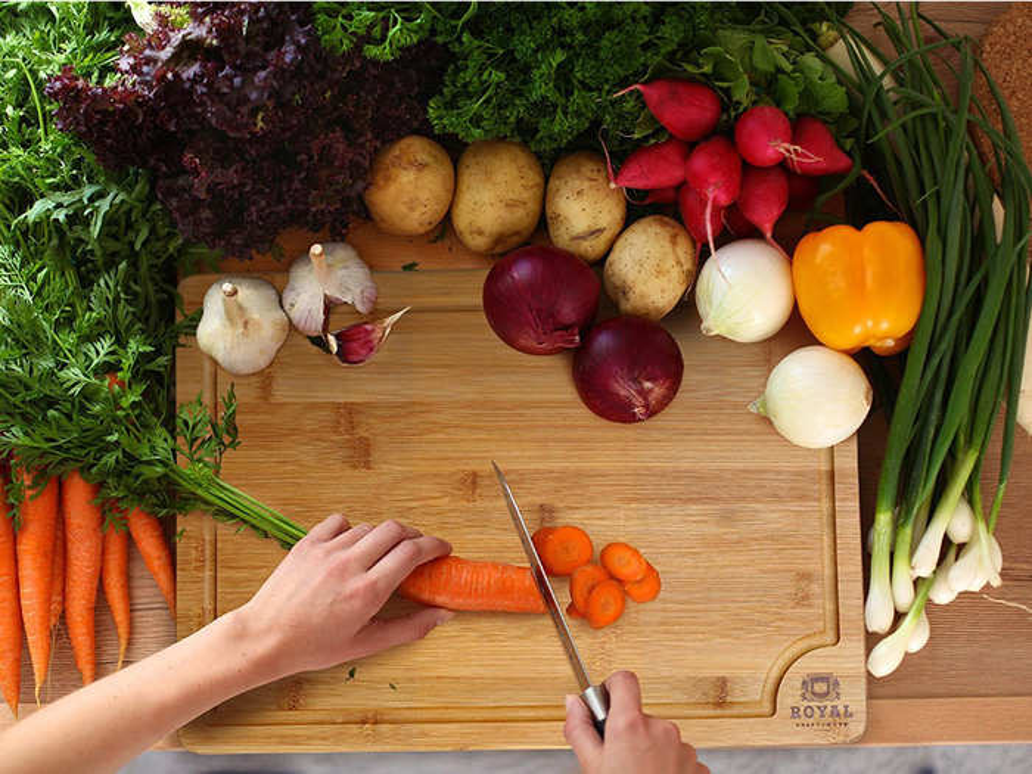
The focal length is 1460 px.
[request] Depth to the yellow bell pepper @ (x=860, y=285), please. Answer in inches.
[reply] roughly 35.4 inches
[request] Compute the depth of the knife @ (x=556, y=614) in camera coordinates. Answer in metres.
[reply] roughly 0.874 metres
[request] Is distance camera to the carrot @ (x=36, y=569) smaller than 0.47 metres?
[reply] no
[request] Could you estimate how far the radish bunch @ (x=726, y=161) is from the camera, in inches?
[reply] roughly 35.1 inches
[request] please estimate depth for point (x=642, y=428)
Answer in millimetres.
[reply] roughly 942 millimetres
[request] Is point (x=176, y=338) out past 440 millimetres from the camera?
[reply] yes
